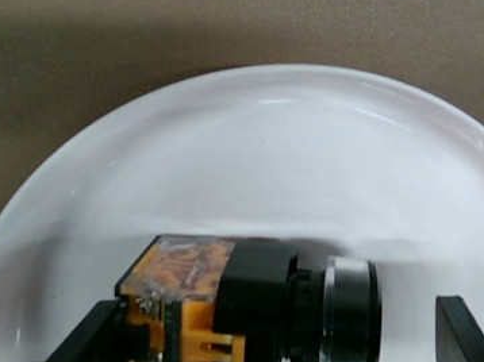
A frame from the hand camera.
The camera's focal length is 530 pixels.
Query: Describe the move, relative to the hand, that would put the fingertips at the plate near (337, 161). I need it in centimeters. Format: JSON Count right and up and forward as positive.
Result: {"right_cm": 1.7, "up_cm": 4.7, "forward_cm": -0.1}
